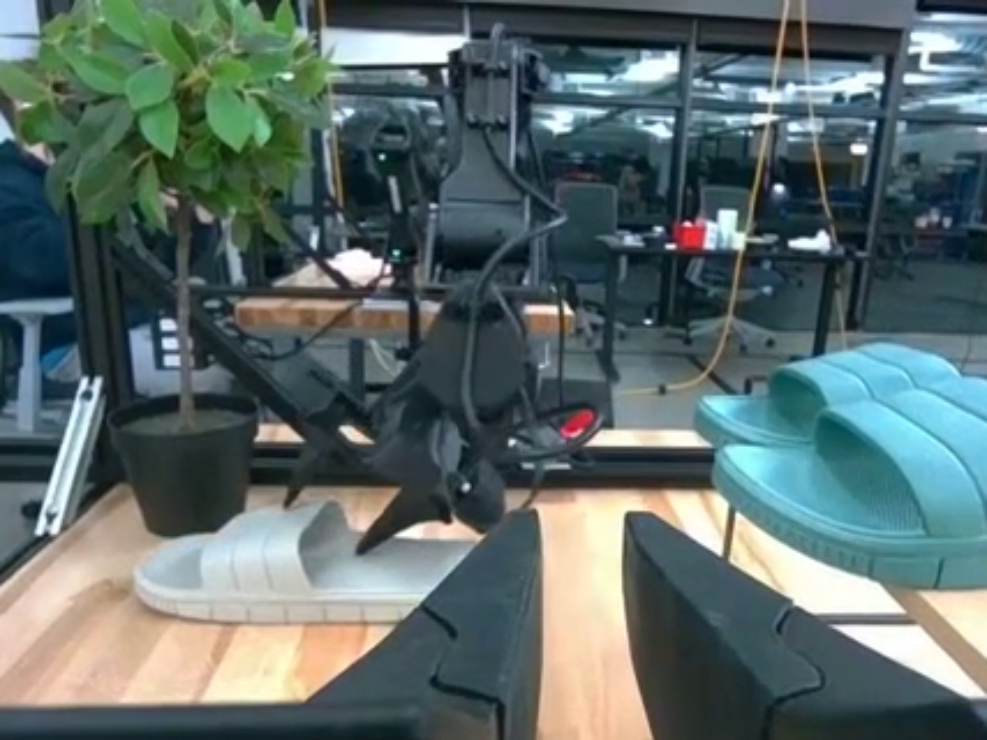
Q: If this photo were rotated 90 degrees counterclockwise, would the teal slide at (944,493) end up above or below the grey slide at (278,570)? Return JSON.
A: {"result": "above"}
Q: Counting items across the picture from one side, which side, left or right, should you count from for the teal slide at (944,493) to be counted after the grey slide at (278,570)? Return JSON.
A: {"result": "left"}
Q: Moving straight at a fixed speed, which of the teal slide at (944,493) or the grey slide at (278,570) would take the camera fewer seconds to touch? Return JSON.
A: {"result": "the teal slide"}
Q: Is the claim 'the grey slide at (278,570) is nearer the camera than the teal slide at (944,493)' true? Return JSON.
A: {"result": "no"}
